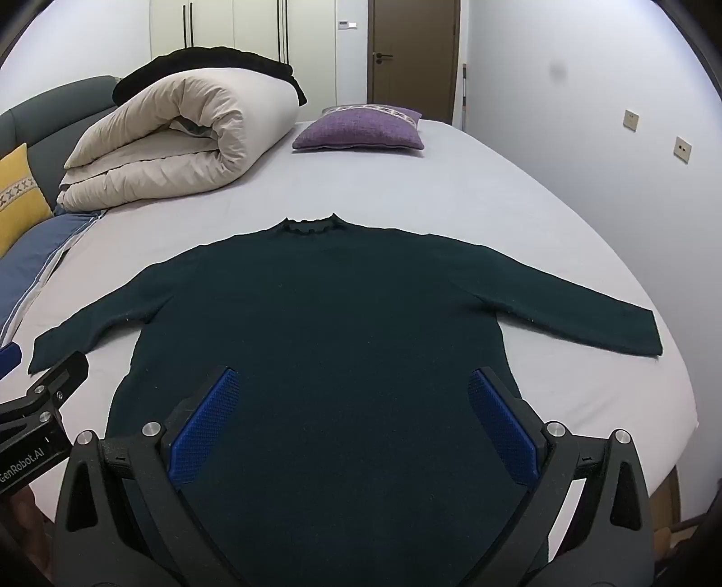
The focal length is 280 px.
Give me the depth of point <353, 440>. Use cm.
From the lens, point <353, 440> is about 22.1 cm away.
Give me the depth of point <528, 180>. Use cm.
From the lens, point <528, 180> is about 66.5 cm away.
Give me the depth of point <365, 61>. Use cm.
From the lens, point <365, 61> is about 175.2 cm away.
